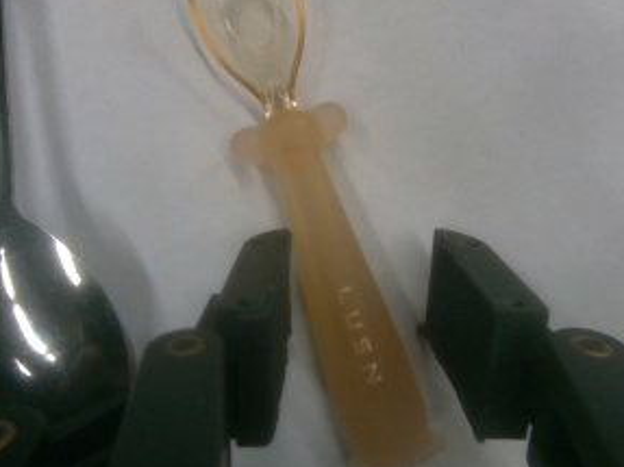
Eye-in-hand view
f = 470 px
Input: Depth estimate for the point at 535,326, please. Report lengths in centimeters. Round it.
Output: 7 centimeters
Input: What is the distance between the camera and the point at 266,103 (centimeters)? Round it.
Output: 12 centimeters
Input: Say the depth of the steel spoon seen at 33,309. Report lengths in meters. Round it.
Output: 0.10 meters
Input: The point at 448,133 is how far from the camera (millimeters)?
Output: 118 millimeters
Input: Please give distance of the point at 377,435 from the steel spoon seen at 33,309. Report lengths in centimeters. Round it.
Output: 8 centimeters
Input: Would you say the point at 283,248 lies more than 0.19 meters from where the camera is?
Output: Nope
